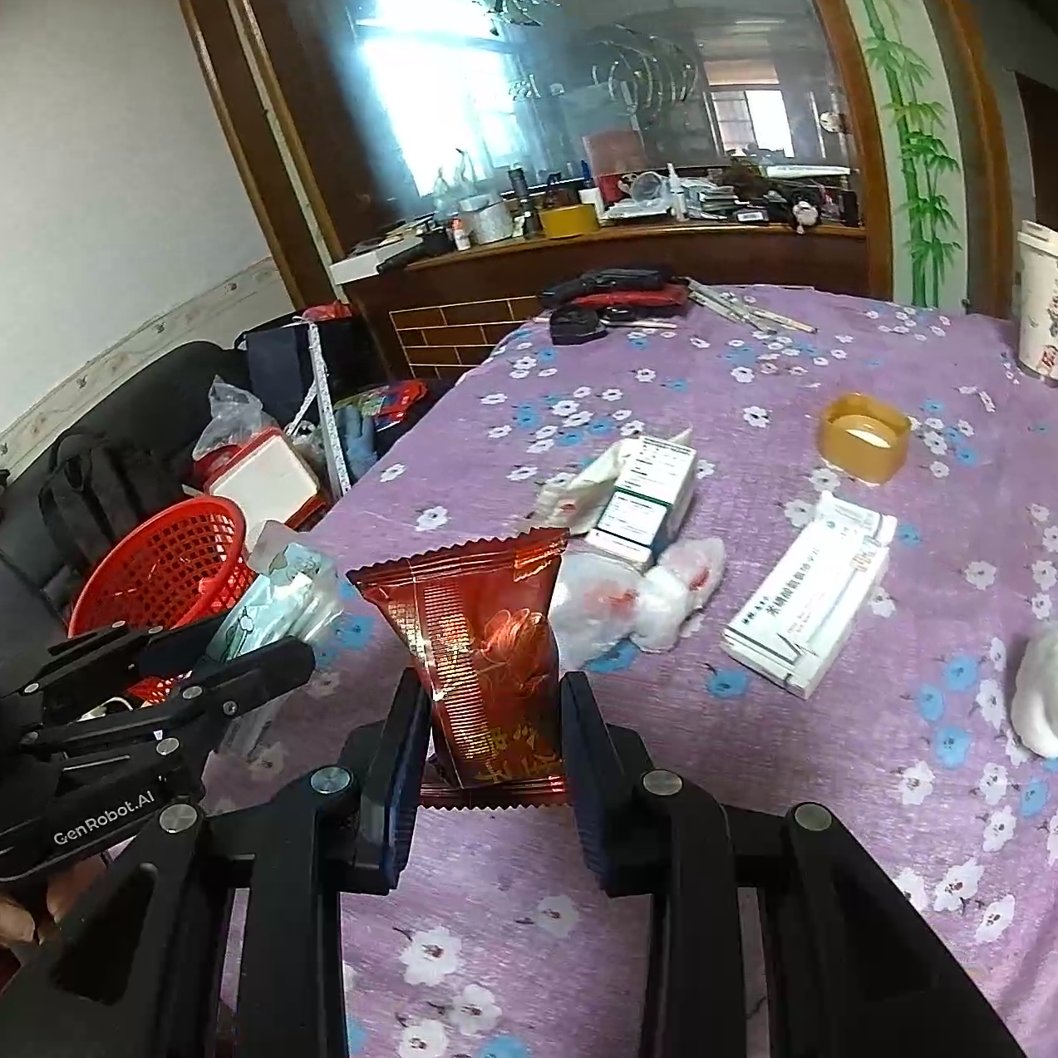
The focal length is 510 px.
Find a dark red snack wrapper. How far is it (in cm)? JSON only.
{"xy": [491, 652], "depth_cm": 12.7}
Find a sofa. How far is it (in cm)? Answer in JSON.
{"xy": [197, 382], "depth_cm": 114.2}
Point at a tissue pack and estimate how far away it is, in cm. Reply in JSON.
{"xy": [279, 597], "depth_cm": 17.7}
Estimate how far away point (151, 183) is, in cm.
100.6
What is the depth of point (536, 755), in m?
0.12
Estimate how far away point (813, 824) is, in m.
0.07
